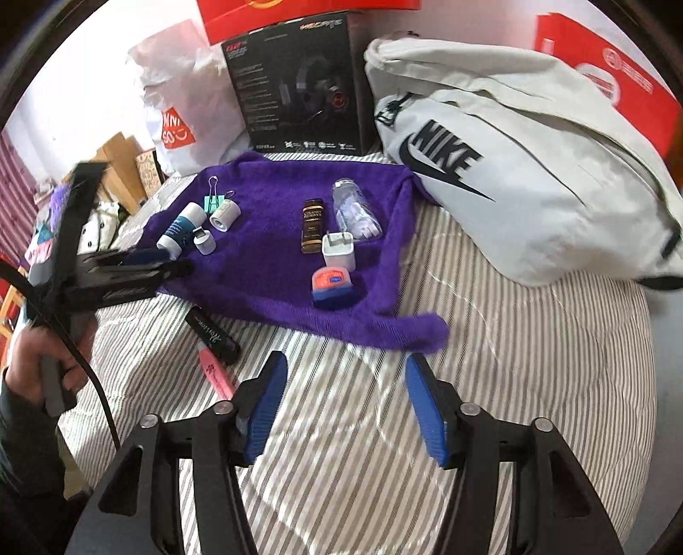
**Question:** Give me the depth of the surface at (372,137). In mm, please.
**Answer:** Estimated at 365 millimeters.

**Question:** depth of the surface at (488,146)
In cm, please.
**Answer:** About 17.6 centimeters from the camera.

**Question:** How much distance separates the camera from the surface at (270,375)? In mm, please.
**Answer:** The camera is 90 millimeters from the surface at (270,375).

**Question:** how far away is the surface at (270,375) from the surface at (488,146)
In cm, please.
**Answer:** Close to 23.0 centimeters.

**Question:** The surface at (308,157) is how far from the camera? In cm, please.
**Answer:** It's roughly 38.7 centimeters from the lens.

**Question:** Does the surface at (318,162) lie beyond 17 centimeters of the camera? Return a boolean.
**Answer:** True

